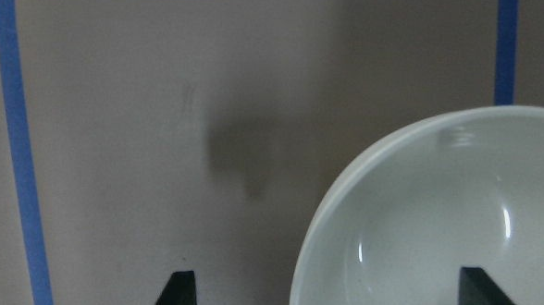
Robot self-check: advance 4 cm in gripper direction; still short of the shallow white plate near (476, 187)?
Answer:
yep
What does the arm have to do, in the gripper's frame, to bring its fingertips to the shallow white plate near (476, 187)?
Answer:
3.1 in to the right, 0.8 in up, 2.2 in forward
